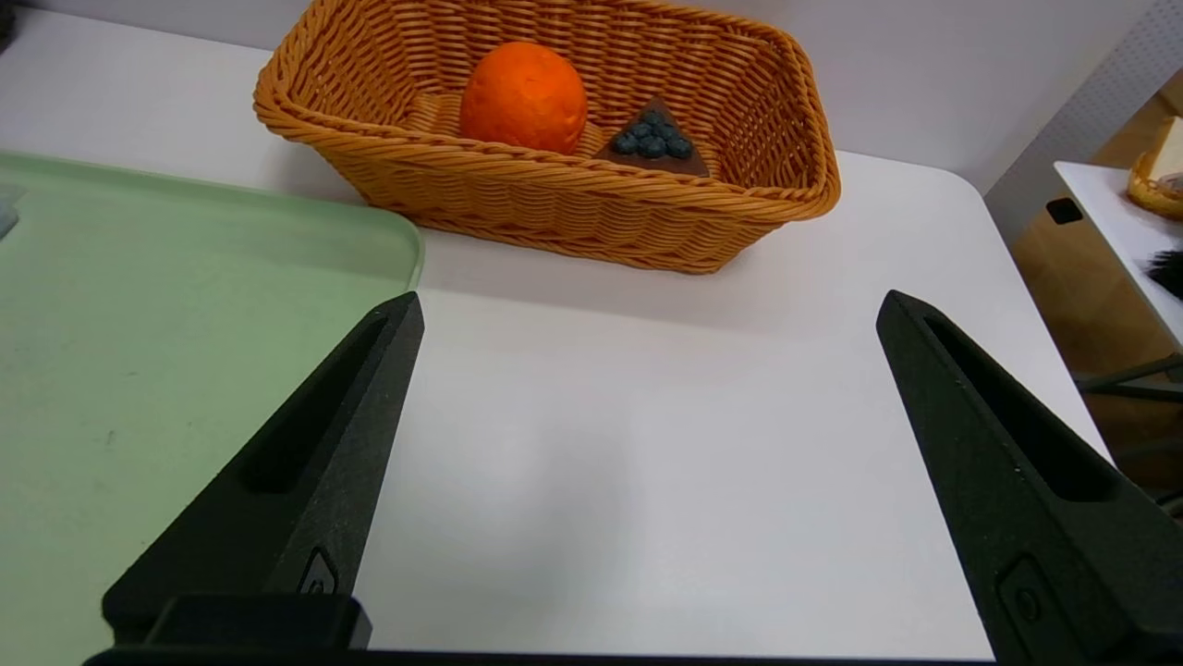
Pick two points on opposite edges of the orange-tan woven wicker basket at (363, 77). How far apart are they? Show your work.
Physical size ≈ 29.6 cm
Opposite edges: (264, 69), (836, 166)
Size in pixels = sqrt((836 - 264)^2 + (166 - 69)^2) = 580 px
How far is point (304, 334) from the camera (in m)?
0.308
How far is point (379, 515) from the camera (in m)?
0.259
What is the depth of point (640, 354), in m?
0.336
